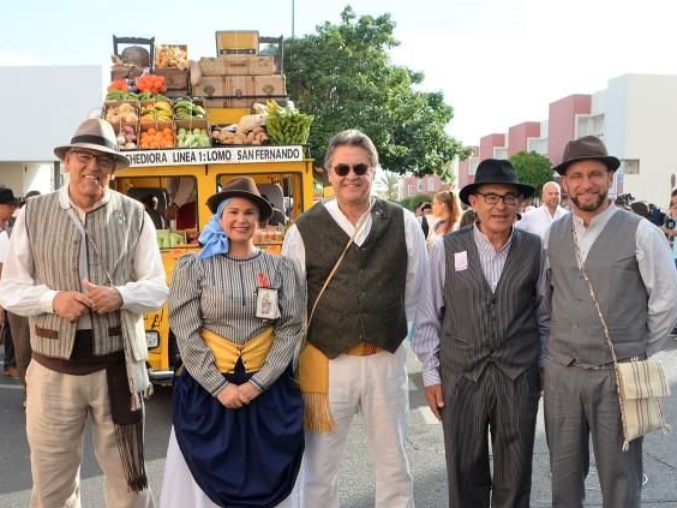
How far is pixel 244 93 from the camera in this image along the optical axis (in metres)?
10.0

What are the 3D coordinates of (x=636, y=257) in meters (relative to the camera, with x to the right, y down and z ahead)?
(1.27, 0.02, 3.95)

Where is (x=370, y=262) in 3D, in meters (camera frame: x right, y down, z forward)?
(0.15, 0.04, 4.25)

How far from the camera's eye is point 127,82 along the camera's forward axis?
32.3 feet

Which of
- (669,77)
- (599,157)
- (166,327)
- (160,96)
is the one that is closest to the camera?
(599,157)

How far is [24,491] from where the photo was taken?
19.0 ft

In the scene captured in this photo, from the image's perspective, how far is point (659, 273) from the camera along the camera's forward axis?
3.96m

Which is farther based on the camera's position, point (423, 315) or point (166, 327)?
point (166, 327)

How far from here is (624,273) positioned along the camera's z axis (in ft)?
12.9

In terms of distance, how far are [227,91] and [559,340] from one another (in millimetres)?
6618

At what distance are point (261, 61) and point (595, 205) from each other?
6554 mm

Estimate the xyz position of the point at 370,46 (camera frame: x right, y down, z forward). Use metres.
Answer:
(1.29, -8.39, 37.97)

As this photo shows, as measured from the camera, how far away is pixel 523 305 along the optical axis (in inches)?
163

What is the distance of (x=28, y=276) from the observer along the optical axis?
4.14 m

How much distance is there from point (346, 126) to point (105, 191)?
31931 millimetres

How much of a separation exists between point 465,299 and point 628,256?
73cm

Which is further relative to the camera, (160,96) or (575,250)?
(160,96)

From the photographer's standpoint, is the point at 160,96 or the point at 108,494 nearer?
the point at 108,494

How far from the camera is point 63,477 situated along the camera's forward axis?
418 centimetres

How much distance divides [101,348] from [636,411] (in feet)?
7.64

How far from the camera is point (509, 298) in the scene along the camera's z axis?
162 inches

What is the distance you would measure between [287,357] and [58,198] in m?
1.24

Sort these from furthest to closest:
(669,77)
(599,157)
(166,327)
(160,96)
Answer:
(669,77) → (160,96) → (166,327) → (599,157)
